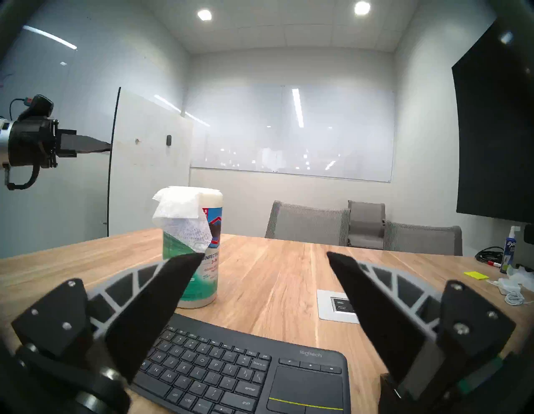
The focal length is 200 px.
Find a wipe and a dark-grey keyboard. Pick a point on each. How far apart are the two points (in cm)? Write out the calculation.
Wipe: pixel (178, 214), depth ~ 31.1 cm
Dark-grey keyboard: pixel (201, 367), depth ~ 20.5 cm
Offset in the image plane ~ 18.1 cm
Depth offset = 31.1 - 20.5 = 10.6 cm
Distance = sqrt(offset in the image plane**2 + depth offset**2) = sqrt(18.1**2 + 10.6**2) = 21.0 cm
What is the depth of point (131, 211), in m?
1.932
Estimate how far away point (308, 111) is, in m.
2.620
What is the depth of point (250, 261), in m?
0.632
